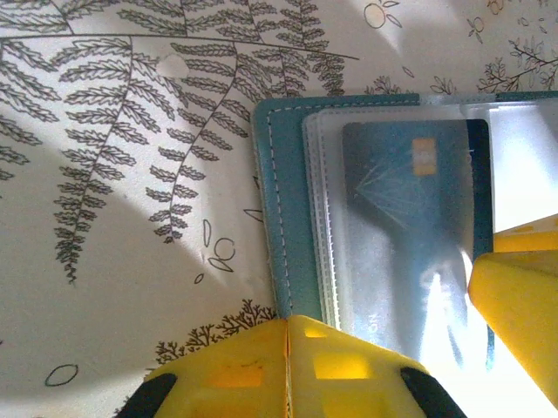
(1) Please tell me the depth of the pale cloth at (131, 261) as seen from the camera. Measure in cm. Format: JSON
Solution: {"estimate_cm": 8.0}
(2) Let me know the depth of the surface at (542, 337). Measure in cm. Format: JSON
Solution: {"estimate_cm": 7.9}
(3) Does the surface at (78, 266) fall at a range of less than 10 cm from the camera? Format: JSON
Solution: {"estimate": true}
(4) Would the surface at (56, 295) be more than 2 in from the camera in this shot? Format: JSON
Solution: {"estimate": true}
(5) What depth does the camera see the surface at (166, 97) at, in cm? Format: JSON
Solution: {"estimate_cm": 8.2}
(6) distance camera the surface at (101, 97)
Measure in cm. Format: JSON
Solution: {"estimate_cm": 7.6}
